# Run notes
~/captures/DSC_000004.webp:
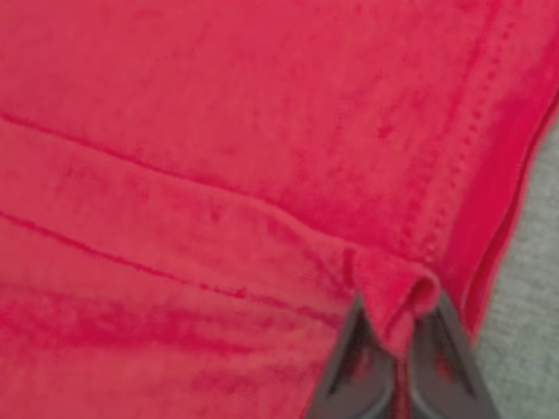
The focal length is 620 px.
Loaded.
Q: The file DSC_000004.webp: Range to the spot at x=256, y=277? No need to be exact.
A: approximately 10 cm
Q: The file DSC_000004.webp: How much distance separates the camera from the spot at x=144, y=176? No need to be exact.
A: approximately 11 cm
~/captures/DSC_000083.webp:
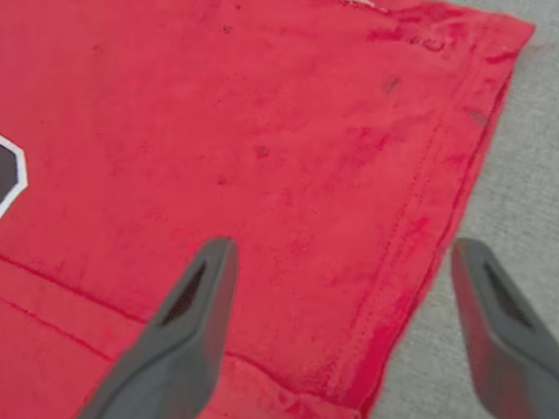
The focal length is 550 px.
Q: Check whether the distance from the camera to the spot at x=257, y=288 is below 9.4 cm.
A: no
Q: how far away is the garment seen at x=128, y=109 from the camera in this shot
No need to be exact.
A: approximately 22 cm
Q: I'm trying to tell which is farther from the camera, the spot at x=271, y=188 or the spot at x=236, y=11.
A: the spot at x=236, y=11
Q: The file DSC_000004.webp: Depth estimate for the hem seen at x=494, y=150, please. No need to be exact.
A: approximately 10 cm
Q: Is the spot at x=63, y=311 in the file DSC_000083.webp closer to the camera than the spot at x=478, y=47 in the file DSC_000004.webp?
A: no
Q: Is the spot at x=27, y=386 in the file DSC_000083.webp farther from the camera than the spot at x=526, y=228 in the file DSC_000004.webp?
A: yes
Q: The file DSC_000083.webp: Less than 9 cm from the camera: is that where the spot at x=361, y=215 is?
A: no
